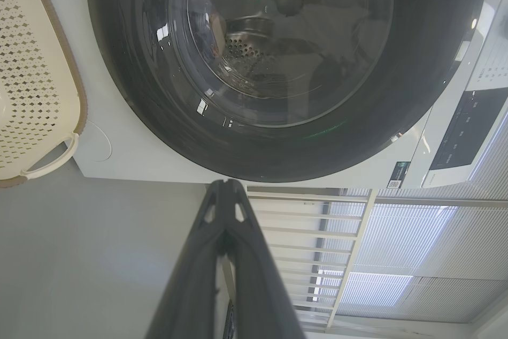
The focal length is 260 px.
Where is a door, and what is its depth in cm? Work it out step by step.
Location: (131, 87)
Edge pixels: (107, 68), (456, 68)
Span in the image = 456 - 107 = 349 px
Real span ≈ 45.8 cm
Depth = focal length · real span / span in the image = 260 · 45.8 / 349 = 34.1 cm
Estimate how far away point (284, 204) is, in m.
1.407
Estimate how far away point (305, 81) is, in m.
0.402
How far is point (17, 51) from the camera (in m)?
0.395
